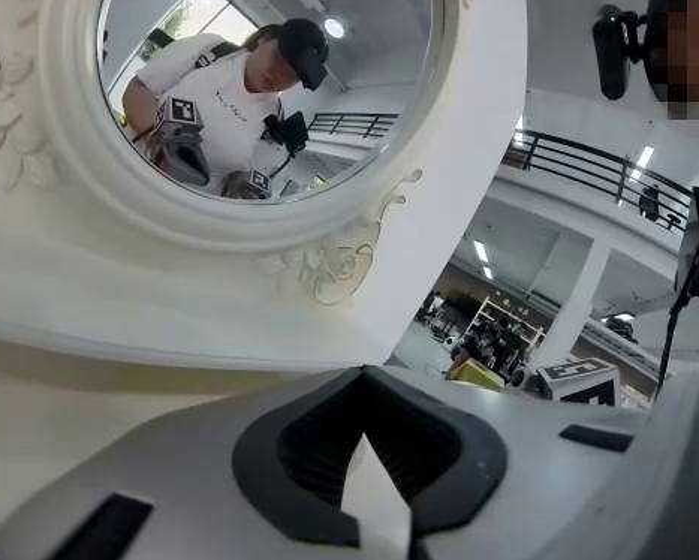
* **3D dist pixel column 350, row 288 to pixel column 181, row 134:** 352 millimeters.
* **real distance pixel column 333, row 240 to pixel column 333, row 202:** 62 millimeters.
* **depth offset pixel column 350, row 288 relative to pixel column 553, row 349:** -1382 millimeters.
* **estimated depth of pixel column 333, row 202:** 301 millimeters.
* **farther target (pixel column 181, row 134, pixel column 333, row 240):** Pixel column 333, row 240.
